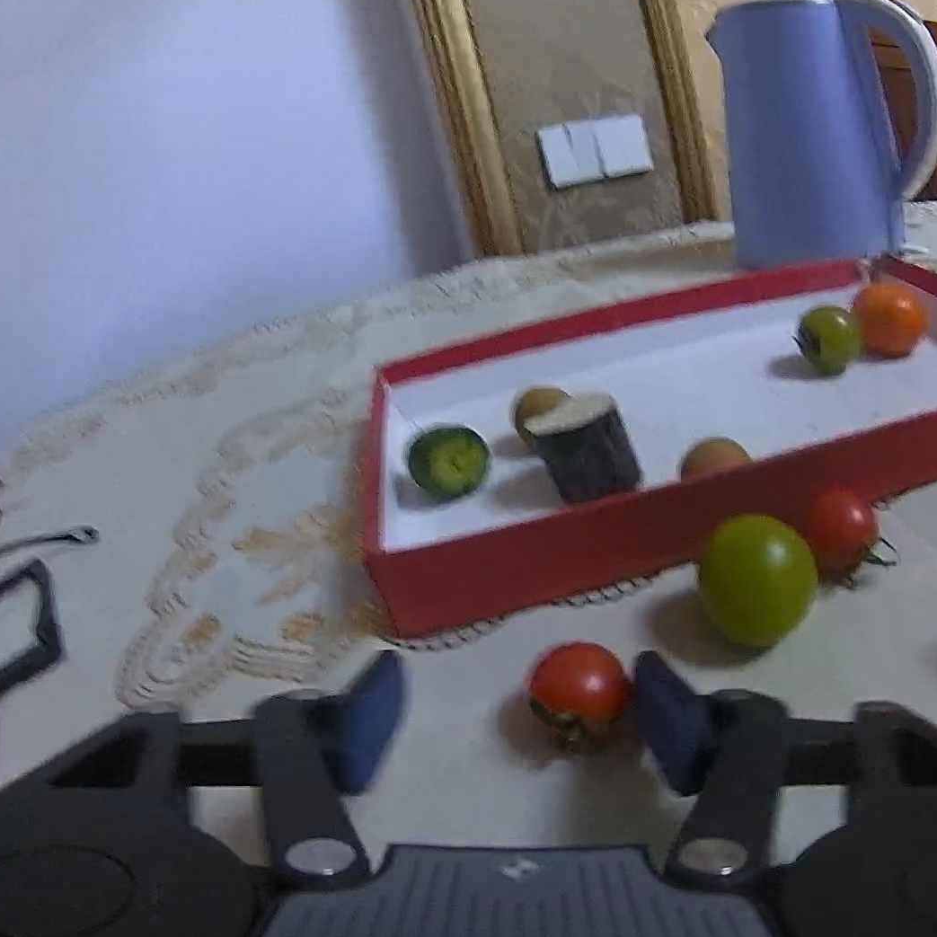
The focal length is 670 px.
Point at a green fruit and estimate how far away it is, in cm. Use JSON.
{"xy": [754, 568], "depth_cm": 16.4}
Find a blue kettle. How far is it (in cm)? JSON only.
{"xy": [824, 182], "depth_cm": 42.3}
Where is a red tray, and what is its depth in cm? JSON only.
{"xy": [464, 576], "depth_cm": 19.9}
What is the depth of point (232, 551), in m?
0.281
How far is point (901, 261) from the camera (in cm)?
34.3
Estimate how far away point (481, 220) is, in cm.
89.1
